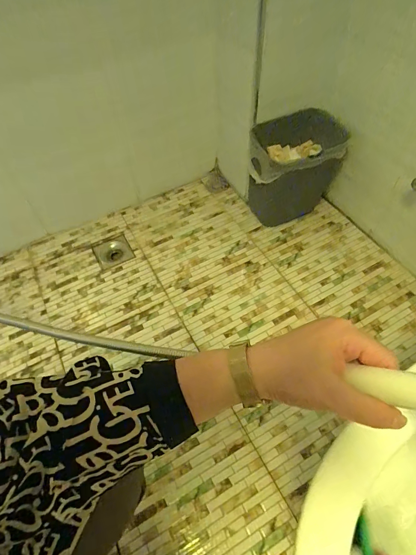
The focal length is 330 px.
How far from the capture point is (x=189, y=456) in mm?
665

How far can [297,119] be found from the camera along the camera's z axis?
88.4 cm

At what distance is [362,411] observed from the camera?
22.8cm

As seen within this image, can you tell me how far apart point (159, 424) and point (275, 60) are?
0.780m

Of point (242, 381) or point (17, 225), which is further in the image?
point (17, 225)

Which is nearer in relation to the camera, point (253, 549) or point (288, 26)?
point (253, 549)

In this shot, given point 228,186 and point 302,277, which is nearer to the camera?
point 302,277

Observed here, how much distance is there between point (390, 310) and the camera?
2.688ft

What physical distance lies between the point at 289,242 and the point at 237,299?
0.820 ft

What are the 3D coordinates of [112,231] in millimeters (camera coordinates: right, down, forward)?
(-303, -147, 1041)

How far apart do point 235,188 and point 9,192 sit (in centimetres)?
74.8

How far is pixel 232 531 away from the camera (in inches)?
23.28

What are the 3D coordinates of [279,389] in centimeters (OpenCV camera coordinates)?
(5.4, 8.5, 24.8)

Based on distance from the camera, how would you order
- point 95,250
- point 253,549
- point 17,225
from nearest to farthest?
point 253,549 < point 95,250 < point 17,225

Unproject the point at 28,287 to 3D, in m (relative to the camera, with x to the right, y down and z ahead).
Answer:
(-0.510, 0.030, 0.928)

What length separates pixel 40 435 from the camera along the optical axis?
253 mm

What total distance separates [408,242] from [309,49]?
55.2 cm

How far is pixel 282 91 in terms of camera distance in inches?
31.90

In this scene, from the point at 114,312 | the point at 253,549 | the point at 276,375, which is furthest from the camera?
the point at 114,312

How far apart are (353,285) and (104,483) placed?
0.770 m

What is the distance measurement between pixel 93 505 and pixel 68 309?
0.641m

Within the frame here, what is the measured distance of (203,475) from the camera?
0.644 meters

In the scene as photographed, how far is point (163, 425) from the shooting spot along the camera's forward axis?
274 mm
